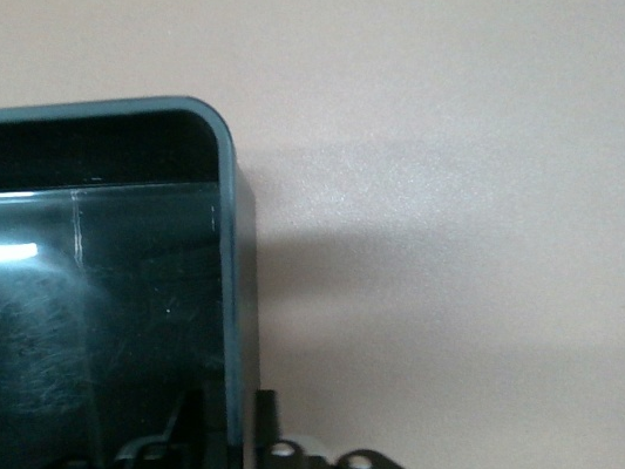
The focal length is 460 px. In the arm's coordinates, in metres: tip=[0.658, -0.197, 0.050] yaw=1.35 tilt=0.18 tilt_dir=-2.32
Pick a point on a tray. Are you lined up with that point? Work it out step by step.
Tray: pixel (56, 319)
Going straight down, the gripper lands at: (228, 415)
Error right in the picture ≈ -0.087 m
Error up in the picture ≈ 0.029 m
Picture right, in the arm's axes = (cos(yaw), sin(yaw)) = (cos(1.35), sin(1.35)) = (0.219, 0.976)
Picture up, in the arm's axes = (-sin(yaw), cos(yaw)) = (-0.976, 0.219)
Move = error right * picture right + error up * picture up = -0.087 * (0.219, 0.976) + 0.029 * (-0.976, 0.219) = (-0.047, -0.079) m
Goal = tip + move = (0.658, -0.197) + (-0.047, -0.079) = (0.611, -0.276) m
Length of the move = sqrt((-0.047)^2 + (-0.079)^2) = 0.092 m
Lined up (within 0.02 m)? 0.092 >= 0.02, so no
